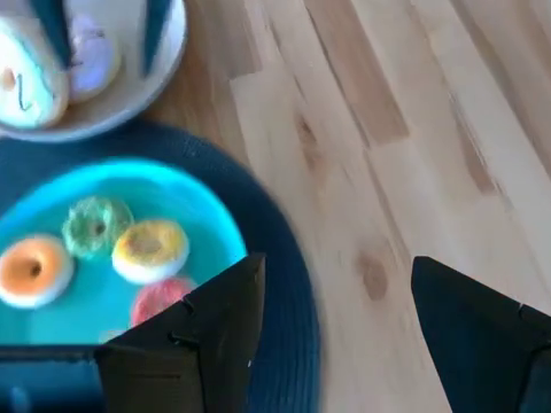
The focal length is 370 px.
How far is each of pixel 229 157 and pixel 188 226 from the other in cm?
6.6

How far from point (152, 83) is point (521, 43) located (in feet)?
1.10

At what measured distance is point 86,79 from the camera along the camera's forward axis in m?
0.33

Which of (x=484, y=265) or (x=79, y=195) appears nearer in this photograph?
(x=484, y=265)

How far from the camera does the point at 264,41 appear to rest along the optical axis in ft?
1.17

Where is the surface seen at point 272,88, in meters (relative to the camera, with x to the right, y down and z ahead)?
(-0.002, -0.105, 0.334)

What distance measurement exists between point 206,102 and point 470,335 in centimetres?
30.8

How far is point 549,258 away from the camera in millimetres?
249

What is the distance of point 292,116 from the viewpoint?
1.054 ft

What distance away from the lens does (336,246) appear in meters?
0.28

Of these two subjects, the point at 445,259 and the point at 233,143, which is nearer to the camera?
the point at 445,259

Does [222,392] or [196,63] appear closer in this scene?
[222,392]

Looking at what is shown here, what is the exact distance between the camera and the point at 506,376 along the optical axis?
0.06 meters

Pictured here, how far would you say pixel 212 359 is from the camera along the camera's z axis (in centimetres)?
6.2

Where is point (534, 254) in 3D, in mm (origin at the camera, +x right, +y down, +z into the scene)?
(188, 35, 251)

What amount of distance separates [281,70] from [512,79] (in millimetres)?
204

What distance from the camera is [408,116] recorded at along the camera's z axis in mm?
306
